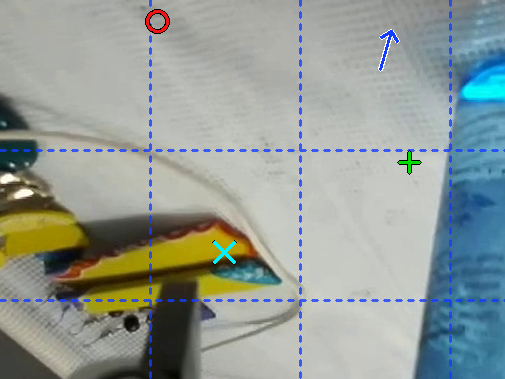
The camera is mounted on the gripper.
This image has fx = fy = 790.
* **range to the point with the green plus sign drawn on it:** 8 inches
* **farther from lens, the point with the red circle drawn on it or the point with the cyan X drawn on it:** the point with the cyan X drawn on it
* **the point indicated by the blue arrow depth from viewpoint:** 7 inches
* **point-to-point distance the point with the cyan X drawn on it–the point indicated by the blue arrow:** 5 inches
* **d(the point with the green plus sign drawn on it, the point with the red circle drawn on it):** 3 inches
